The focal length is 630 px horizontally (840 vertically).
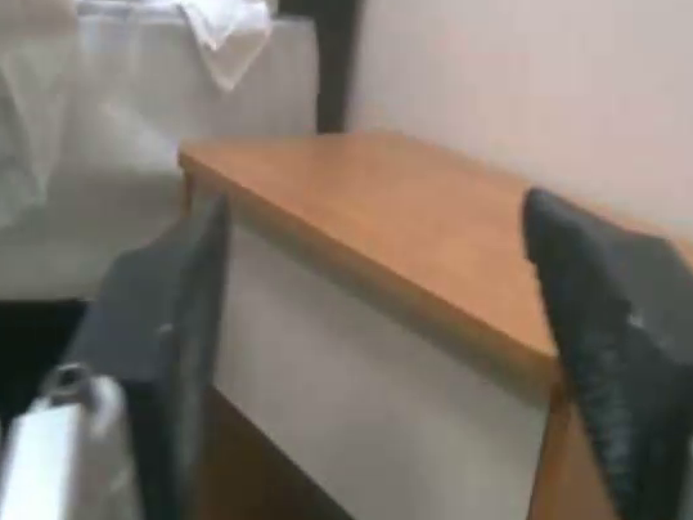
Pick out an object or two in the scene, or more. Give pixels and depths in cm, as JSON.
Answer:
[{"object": "table", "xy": [401, 214], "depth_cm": 54.1}]

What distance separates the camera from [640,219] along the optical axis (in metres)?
0.63

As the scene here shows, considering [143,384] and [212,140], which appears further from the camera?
[212,140]

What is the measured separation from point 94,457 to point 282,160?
0.55 m

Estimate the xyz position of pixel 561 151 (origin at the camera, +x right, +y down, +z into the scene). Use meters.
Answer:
(0.233, -0.089, 0.682)

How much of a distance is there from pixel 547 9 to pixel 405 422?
0.41 meters

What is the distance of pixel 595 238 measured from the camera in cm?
10.6

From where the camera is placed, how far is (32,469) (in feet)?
0.23

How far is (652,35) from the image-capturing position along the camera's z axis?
0.61m

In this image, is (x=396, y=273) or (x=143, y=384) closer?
(x=143, y=384)

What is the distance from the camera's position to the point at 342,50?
851 mm

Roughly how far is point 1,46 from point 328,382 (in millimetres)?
289

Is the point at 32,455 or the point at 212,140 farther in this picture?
the point at 212,140

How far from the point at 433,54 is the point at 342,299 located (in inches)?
15.12

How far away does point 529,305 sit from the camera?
40.9cm

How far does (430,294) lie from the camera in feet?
1.31

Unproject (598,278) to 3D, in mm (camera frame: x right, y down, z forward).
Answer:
(40, 2, 101)

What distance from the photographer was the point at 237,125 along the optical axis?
714 mm
